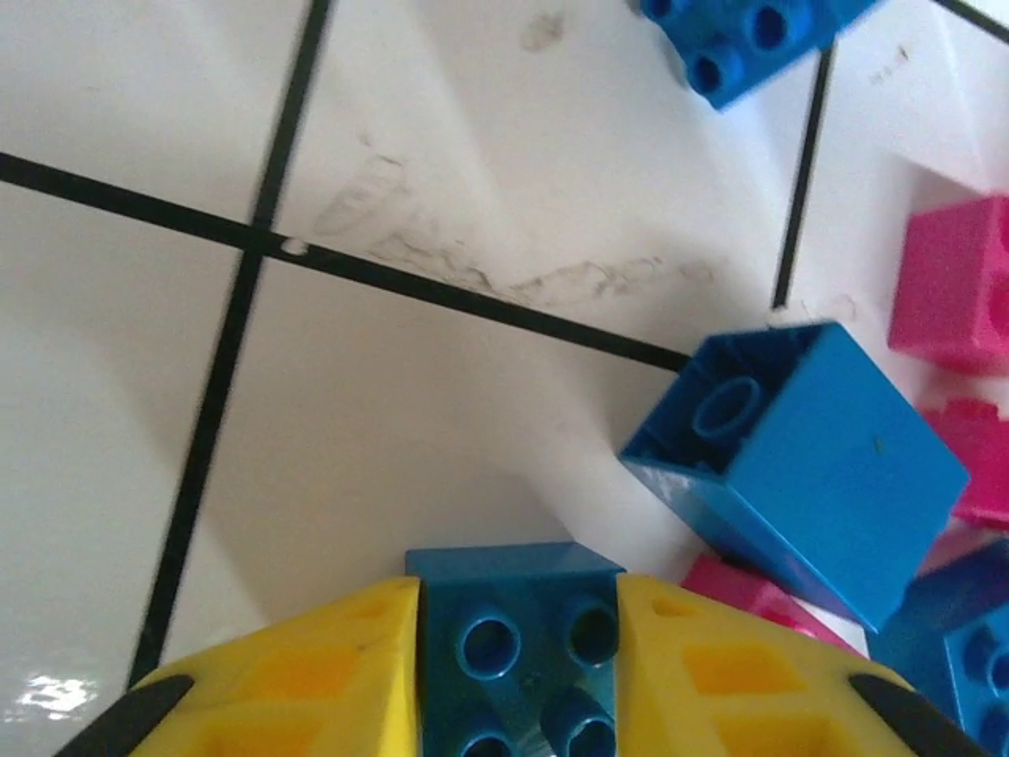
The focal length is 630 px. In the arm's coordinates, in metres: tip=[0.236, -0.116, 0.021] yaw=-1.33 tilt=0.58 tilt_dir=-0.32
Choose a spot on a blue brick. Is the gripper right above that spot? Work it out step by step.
Blue brick: at (521, 647)
Spot straight below the gripper: (510, 609)
Error right in the image: about -0.001 m
Error up in the image: about -0.002 m
Image right, in the arm's axes = (cos(yaw), sin(yaw)) = (cos(-1.33), sin(-1.33)) = (0.238, -0.971)
Image up, in the arm's axes = (-sin(yaw), cos(yaw)) = (0.971, 0.238)
Move = error right * image right + error up * image up = -0.001 * (0.238, -0.971) + (-0.002) * (0.971, 0.238) = (-0.002, 0.000) m
Goal = tip + move = (0.236, -0.116) + (-0.002, 0.000) = (0.234, -0.116) m
Distance to move = sqrt((-0.002)^2 + 0.000^2) = 0.002 m
Lined up (within 0.02 m)? 0.002 < 0.02, so yes
